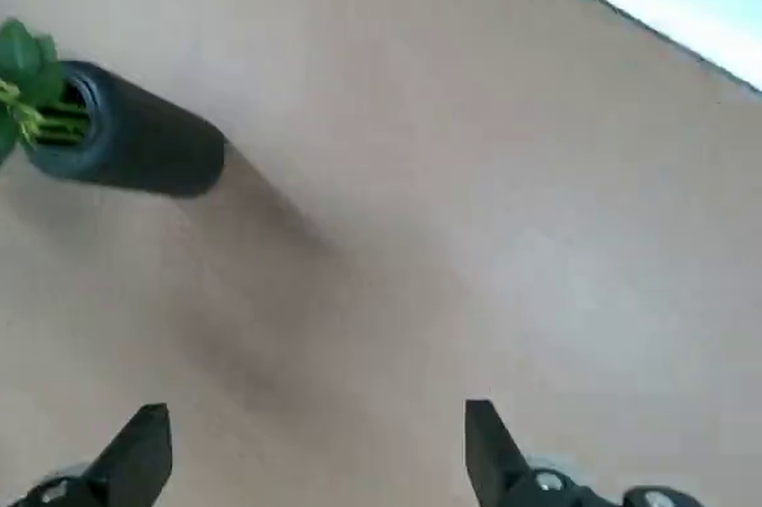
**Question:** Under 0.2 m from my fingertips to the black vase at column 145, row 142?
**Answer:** no

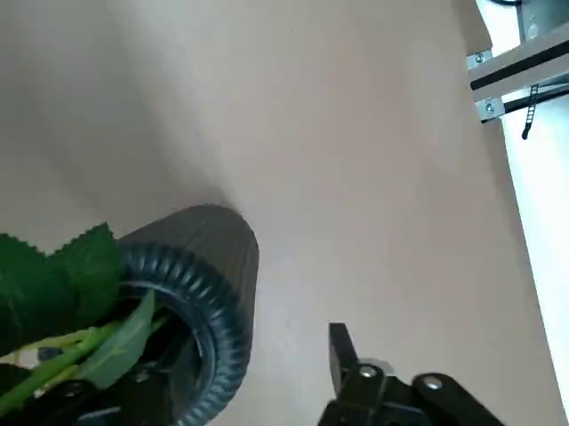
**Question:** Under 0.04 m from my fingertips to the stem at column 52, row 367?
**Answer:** no

